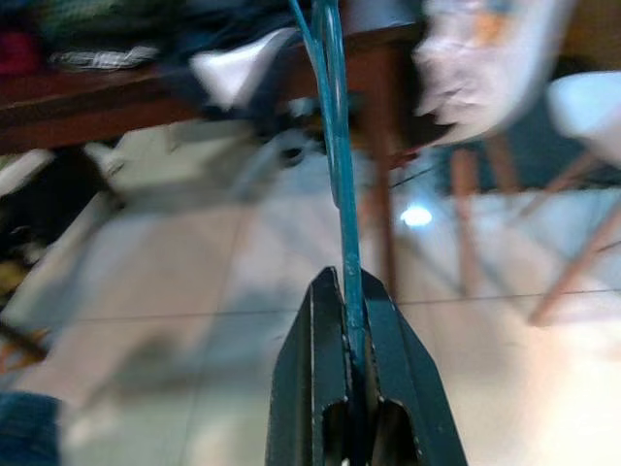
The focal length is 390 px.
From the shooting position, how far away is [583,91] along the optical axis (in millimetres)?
783

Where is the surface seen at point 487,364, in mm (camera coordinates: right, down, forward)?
(392, 302, 868)

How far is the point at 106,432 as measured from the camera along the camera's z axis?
899 mm

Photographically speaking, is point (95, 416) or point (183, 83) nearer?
point (183, 83)

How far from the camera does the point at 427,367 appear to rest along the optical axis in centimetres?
7.4

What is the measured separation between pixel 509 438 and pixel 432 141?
1.973 ft

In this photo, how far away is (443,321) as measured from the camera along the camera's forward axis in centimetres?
95.1

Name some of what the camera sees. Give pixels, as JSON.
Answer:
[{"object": "wire", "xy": [335, 175]}]

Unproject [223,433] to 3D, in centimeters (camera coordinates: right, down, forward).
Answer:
(-19.0, 44.7, 85.5)

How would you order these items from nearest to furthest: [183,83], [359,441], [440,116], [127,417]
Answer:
[359,441]
[183,83]
[440,116]
[127,417]

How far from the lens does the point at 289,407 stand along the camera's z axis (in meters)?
0.069

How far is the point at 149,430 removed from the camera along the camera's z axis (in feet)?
2.901

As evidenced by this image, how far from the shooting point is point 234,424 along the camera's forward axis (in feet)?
2.835

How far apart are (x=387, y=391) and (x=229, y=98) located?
0.455 m

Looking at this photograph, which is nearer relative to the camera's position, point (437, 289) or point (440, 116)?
point (440, 116)

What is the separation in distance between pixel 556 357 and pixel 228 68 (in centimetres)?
88.1

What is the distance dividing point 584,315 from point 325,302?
3.440 ft

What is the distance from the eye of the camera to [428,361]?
75 mm
